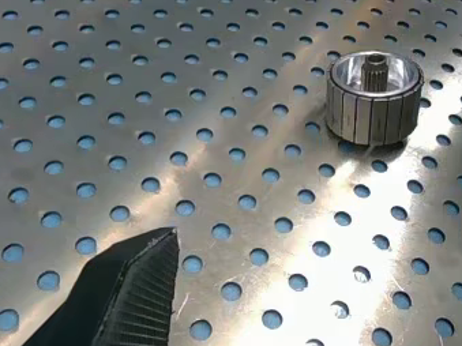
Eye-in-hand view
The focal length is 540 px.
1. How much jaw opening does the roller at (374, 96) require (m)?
0.043 m
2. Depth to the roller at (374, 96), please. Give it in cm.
23.7 cm
